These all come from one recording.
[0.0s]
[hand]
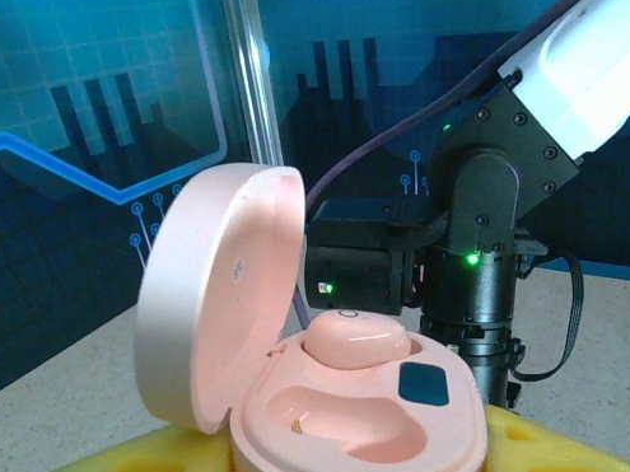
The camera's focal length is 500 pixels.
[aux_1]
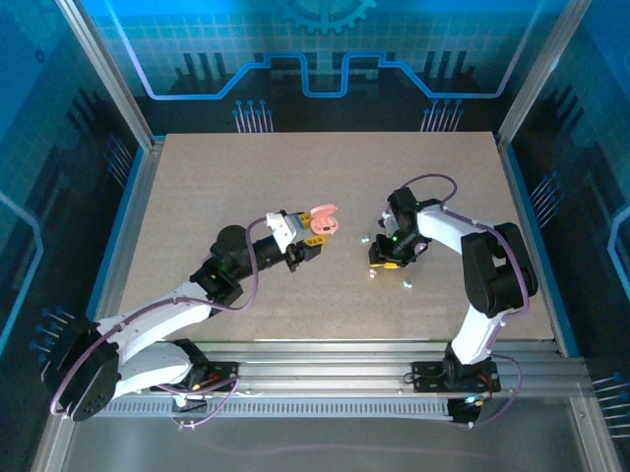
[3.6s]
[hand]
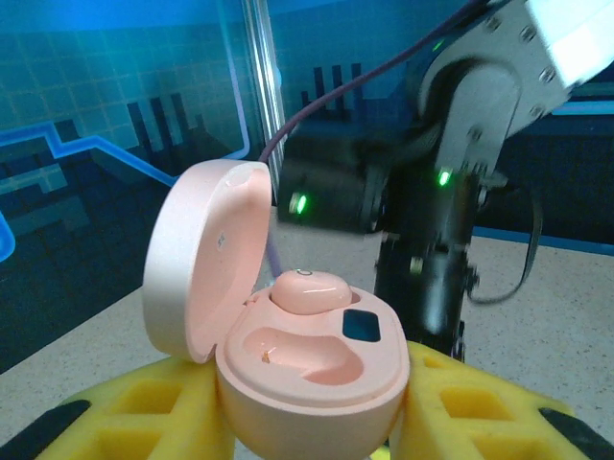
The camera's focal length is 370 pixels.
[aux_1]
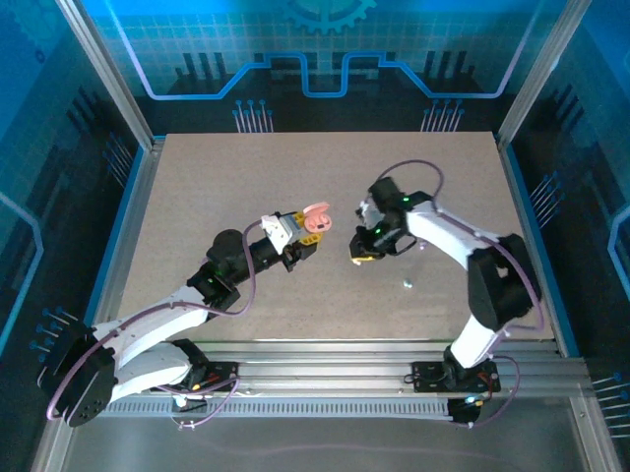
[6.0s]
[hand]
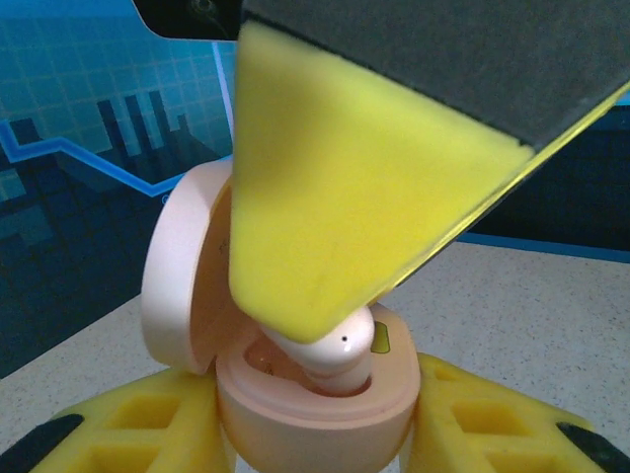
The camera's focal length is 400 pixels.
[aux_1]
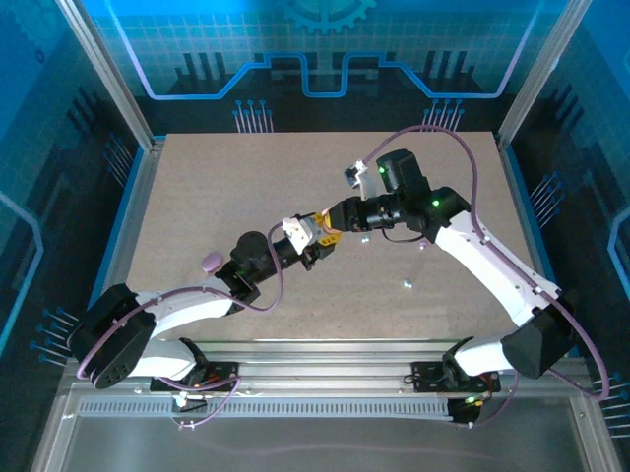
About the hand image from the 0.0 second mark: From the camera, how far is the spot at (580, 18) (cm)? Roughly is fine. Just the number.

21

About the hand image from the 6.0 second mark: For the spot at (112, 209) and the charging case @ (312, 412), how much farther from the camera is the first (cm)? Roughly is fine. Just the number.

53

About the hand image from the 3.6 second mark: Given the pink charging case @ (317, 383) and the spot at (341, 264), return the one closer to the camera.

pink charging case @ (317, 383)

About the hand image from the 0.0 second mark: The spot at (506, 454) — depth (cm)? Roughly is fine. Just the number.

7

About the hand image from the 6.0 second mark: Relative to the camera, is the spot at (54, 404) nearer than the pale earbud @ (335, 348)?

Nope.

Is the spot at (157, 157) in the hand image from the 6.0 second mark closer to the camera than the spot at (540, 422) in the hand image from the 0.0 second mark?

Nope.

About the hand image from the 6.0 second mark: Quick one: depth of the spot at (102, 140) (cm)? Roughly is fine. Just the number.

56

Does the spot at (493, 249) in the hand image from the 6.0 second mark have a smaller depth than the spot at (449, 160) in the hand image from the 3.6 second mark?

Nope.

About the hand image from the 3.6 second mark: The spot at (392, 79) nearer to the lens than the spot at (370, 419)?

Nope.

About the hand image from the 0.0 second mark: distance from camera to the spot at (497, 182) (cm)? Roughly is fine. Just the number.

23

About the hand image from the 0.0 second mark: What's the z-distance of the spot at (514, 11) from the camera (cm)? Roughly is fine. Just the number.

59

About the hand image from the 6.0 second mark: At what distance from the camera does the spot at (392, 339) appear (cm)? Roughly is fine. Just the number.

8

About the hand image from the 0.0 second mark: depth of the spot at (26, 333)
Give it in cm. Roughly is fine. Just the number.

59

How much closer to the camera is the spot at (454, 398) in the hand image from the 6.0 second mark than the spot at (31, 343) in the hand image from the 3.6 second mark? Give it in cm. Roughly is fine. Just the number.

46

